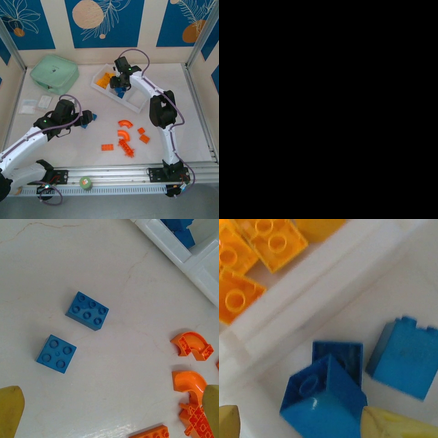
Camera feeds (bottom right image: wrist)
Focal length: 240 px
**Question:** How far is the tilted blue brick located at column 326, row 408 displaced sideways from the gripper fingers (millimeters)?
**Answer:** 13 mm right

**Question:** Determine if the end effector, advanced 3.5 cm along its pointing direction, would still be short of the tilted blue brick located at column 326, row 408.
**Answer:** no

